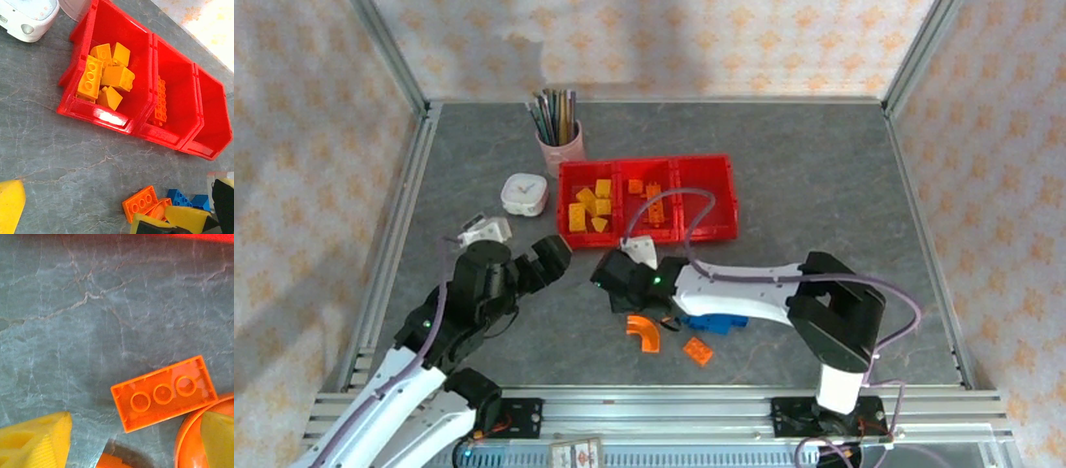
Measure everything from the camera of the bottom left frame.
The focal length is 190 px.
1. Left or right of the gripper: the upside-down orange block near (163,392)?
right
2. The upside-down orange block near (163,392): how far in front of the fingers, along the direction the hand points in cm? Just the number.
3.3
